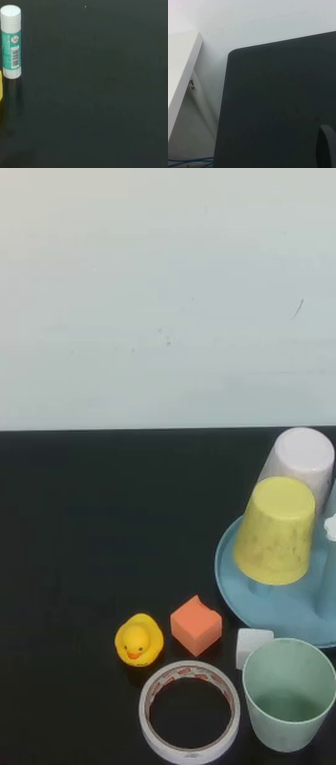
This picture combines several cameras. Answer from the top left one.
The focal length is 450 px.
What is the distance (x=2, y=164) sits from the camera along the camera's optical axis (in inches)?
14.87

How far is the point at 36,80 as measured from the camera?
460mm

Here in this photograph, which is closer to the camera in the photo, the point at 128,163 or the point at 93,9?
the point at 128,163

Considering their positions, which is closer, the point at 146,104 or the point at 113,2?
the point at 146,104

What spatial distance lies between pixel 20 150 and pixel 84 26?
202 millimetres

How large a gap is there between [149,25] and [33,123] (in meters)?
0.22

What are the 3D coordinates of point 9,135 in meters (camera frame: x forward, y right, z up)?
(0.402, -0.067, -0.046)

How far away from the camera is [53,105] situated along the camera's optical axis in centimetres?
43.4

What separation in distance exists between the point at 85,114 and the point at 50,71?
72mm

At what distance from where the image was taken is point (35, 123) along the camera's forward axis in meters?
0.41

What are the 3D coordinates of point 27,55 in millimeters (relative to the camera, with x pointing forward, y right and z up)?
(488, -62, 31)

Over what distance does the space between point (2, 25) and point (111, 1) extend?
0.663 feet

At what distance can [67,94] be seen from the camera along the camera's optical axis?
0.45 meters

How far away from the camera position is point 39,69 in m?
0.47

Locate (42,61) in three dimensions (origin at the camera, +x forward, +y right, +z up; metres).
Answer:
(0.483, -0.045, 0.025)

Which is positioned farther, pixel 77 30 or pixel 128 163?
pixel 77 30

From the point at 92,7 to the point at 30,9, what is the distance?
8.0 cm

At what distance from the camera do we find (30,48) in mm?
498

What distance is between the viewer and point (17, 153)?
0.39 metres

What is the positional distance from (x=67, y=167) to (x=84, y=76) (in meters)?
0.12

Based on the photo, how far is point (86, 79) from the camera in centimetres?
46.7
